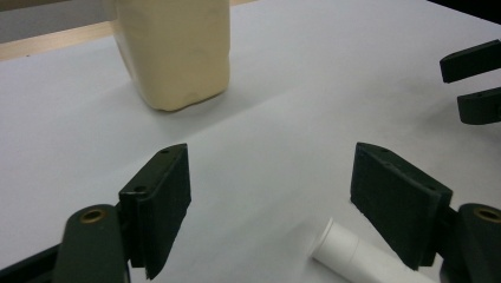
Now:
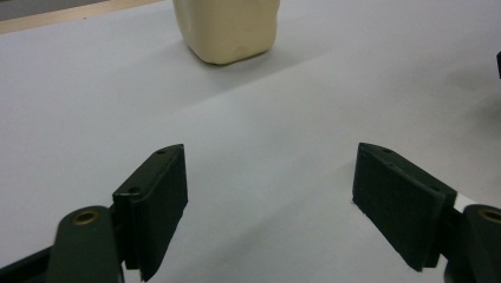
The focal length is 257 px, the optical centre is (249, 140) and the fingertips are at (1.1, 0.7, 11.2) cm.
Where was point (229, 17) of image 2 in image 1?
[174, 67]
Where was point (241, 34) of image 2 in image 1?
[190, 81]
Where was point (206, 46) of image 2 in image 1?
[153, 94]
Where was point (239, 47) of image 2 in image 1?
[189, 93]
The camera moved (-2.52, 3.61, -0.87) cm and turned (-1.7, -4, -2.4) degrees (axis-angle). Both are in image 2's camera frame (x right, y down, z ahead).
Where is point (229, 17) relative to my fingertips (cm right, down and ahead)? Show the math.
Same point in image 1: (174, 67)
Lens distortion: small
With the camera's turn undone = (174, 67) rotated by (1.7, 4, 2.4) degrees = (196, 57)
Shift in y = 57 - 17 = 40 px
Pixels from centre = 57 - 140 = -83 px
Depth = (focal length * move down - pixels from centre * move ahead) / shift = (257 * 3.61 - (-83) * (-0.87)) / 40 = (927.77 - 72.21) / 40 = 855.56 / 40 = 21.4 cm
Right of the camera ≈ -1.6 cm
Down from the camera ≈ -10.4 cm
From the fingertips = (right, down, depth) - fingertips = (-1.6, -10.4, 21.4) - (1.1, 0.7, 11.2) = (-2.7, -11.1, 10.2) cm
Between the fingers? no
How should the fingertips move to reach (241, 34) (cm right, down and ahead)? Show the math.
Same point in image 1: (190, 81)
Lens distortion: small
With the camera's turn undone = (190, 81) rotated by (1.7, 4, 2.4) degrees = (211, 72)
Shift in y = 72 - 34 = 38 px
Pixels from centre = 72 - 140 = -68 px
Depth = (focal length * move down - pixels from centre * move ahead) / shift = (257 * 3.61 - (-68) * (-0.87)) / 38 = (927.77 - 59.16) / 38 = 868.61 / 38 = 22.9 cm
Right of the camera ≈ -0.7 cm
Down from the camera ≈ -9.6 cm
From the fingertips = (right, down, depth) - fingertips = (-0.7, -9.6, 22.9) - (1.1, 0.7, 11.2) = (-1.8, -10.3, 11.7) cm
Between the fingers? no
